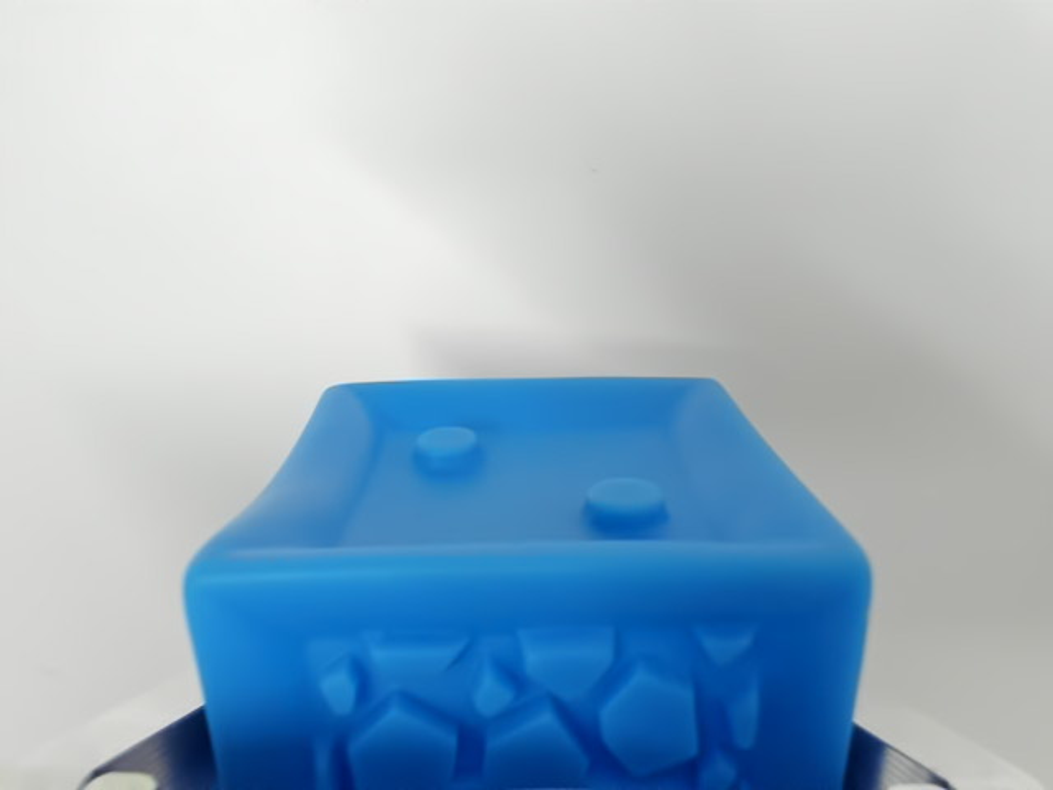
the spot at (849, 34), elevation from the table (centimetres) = 0.0
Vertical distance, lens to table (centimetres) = 14.3
